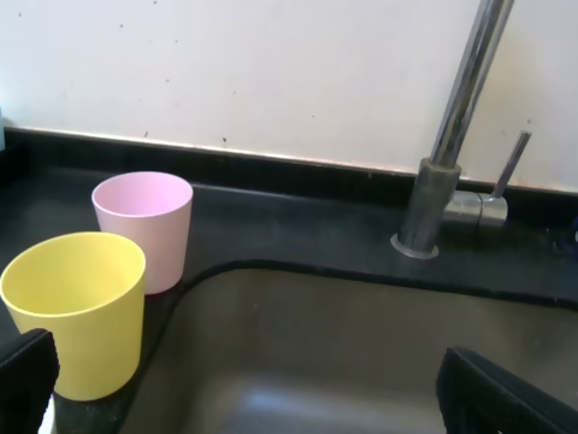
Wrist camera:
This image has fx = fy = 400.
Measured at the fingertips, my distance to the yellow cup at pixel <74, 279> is 19.5 cm.
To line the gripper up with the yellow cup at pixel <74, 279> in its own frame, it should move 11.6 cm to the left and 7.8 cm down.
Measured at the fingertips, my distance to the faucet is 33.2 cm.
